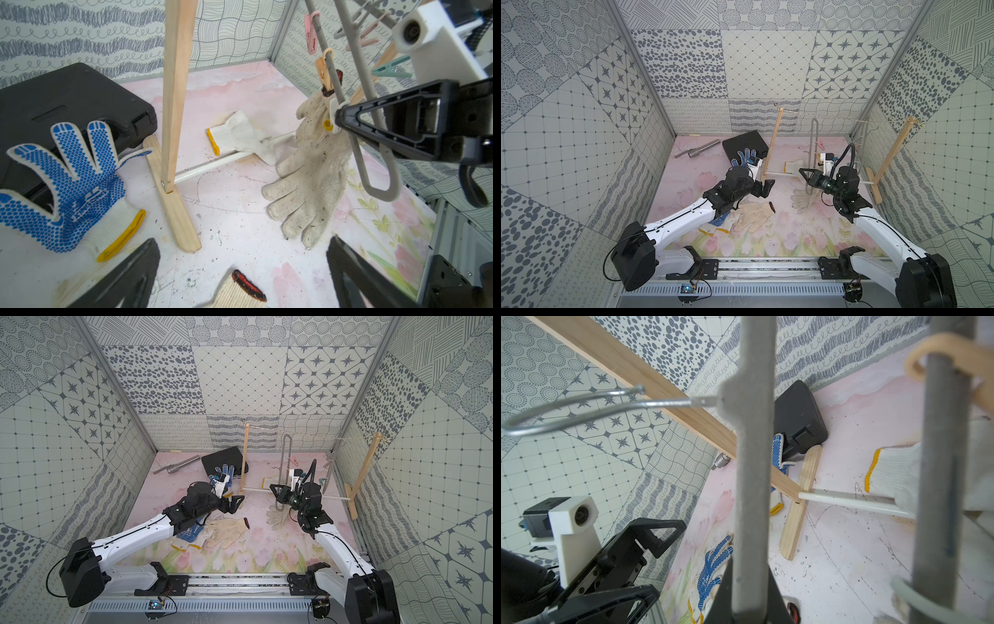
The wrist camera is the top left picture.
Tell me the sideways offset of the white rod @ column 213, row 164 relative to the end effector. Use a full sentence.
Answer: The lateral move that lines the hand up with the white rod @ column 213, row 164 is 5.8 centimeters left.
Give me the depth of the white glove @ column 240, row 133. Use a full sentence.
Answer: The white glove @ column 240, row 133 is at a depth of 38.9 centimeters.
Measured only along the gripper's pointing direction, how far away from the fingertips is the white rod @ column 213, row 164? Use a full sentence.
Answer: Moving straight along its axis, the tool tip reaches the level of the white rod @ column 213, row 164 after 22.5 centimeters.
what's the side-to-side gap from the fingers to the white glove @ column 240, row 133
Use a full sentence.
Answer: Compared with the fingertips, the white glove @ column 240, row 133 sits off to the side by 0.7 centimeters left.
